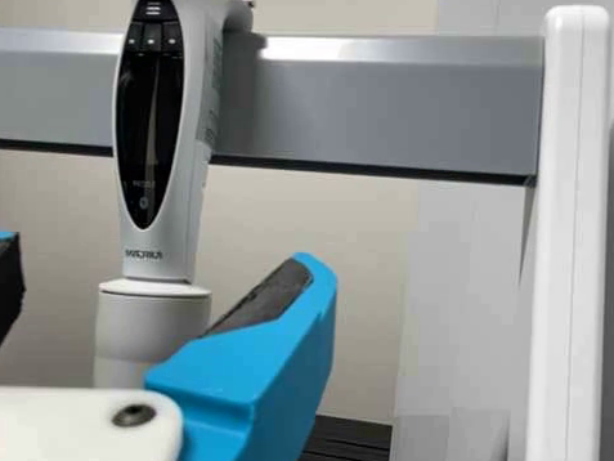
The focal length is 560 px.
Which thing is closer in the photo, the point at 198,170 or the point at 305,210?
the point at 198,170

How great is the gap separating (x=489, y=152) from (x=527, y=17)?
14.4 centimetres

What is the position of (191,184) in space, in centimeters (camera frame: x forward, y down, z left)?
(19.1, -1.6, 3.9)

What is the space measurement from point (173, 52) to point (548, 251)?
0.136 meters

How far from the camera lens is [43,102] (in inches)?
8.98

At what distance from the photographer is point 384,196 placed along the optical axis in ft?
2.781

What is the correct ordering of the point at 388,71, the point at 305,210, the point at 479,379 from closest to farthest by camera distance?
1. the point at 388,71
2. the point at 479,379
3. the point at 305,210

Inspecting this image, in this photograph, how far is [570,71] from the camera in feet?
0.594

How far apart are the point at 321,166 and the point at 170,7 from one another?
7.4 cm

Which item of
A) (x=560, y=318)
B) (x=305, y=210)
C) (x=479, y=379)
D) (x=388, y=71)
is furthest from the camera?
(x=305, y=210)

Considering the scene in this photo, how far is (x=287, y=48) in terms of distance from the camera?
0.678 feet

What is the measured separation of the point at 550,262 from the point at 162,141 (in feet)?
0.426

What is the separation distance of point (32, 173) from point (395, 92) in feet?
2.856

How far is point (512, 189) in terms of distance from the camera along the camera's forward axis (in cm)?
28.1

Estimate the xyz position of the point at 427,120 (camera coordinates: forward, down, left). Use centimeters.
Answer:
(19.4, -3.8, -4.2)

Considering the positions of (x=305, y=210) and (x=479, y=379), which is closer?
(x=479, y=379)

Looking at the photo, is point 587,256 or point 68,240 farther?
point 68,240

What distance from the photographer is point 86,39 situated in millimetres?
231

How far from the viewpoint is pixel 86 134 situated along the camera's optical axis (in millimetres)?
223

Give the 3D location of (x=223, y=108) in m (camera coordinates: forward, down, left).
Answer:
(0.209, -0.046, 0.031)

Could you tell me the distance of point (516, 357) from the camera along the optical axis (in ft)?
0.610

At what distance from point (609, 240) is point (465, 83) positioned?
0.083 metres

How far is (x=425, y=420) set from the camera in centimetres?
40.8
